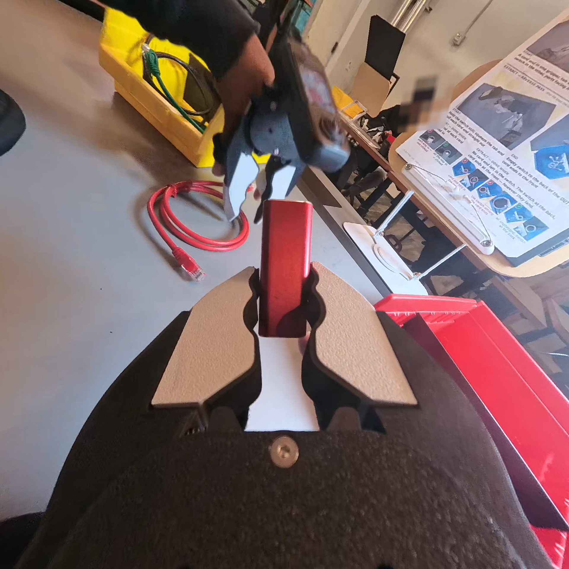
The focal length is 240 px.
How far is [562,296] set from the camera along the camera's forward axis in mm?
1843

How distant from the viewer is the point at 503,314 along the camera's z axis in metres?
1.520

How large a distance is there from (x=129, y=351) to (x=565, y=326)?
6.115 feet

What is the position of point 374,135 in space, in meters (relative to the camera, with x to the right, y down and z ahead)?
(0.777, -1.288, 2.069)

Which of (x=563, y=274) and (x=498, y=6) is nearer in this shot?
(x=563, y=274)

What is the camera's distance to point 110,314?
18.4 cm

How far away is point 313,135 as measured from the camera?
181 mm

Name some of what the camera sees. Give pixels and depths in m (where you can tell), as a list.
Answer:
- red bin (492, 369): 0.363 m
- yellow bin (141, 97): 0.338 m
- instruction sheet (508, 154): 0.388 m
- white stand (388, 255): 0.551 m
- red switch (284, 265): 0.110 m
- cord (192, 238)

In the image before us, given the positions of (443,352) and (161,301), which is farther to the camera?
(443,352)

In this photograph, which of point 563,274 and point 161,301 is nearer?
point 161,301

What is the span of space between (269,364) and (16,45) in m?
0.529

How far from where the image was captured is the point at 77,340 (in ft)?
0.537

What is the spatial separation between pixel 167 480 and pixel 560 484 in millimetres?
400

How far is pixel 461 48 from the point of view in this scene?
3474 mm

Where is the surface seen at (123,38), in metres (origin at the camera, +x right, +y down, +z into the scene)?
(-0.233, -0.356, 0.345)

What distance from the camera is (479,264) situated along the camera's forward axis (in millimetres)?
1312

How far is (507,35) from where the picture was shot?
314.4 centimetres

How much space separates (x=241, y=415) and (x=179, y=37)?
1.120 ft
